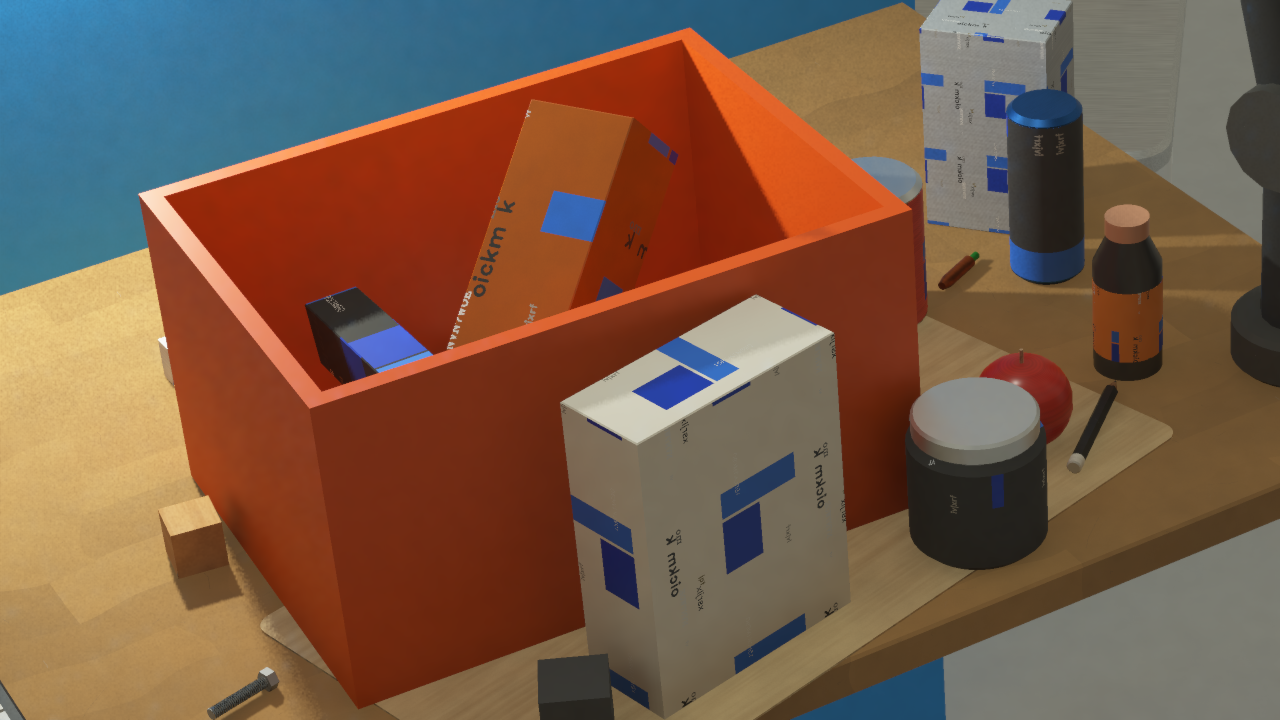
Q1. The can seen at (1045, 186) is how far from the camera, in m? Roughly is fine. Leave out the unit.
A1. 2.3

Q2. The jar seen at (976, 473) is how far from the camera, in m? Roughly is fine. Leave out the unit.
A2. 2.1

Q3. The box seen at (709, 502) is how far from the camera, in m? Roughly is fine. Leave out the unit.
A3. 2.0

Q4. The plug seen at (958, 271) is how far from the camera, in m? Roughly is fine. Leave out the unit.
A4. 2.4

Q5. The point at (1099, 418) is how far from the camera, in m? Roughly is fine. Leave out the unit.
A5. 2.2

